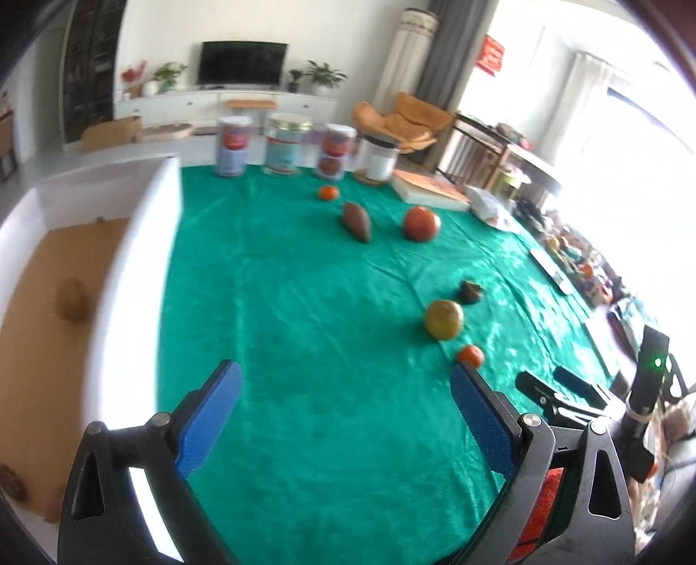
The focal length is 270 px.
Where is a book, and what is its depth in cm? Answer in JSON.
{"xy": [416, 189], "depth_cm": 58.2}
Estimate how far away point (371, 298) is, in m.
0.34
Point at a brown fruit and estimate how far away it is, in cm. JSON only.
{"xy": [356, 218], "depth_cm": 41.2}
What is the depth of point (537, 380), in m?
0.17
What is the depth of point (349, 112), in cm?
249.7
